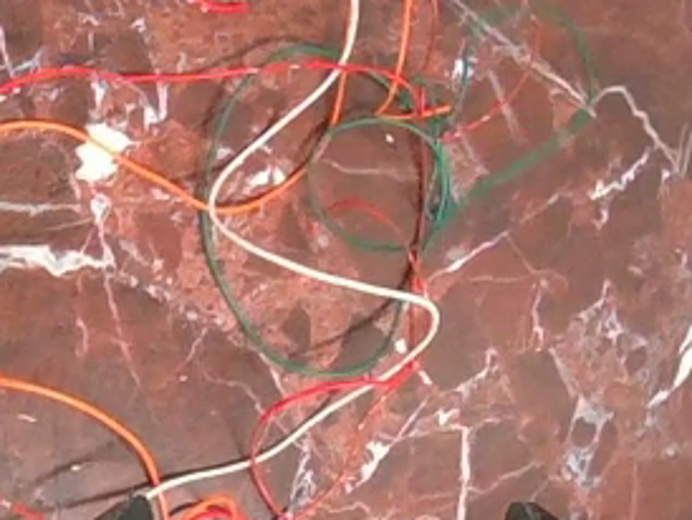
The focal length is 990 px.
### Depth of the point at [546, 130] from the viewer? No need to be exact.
That's 46 cm.

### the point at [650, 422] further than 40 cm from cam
Yep

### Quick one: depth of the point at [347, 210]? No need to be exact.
Around 39 cm.

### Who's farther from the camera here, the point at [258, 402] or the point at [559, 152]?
Farther: the point at [559, 152]

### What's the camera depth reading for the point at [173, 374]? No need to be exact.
34 cm, roughly.

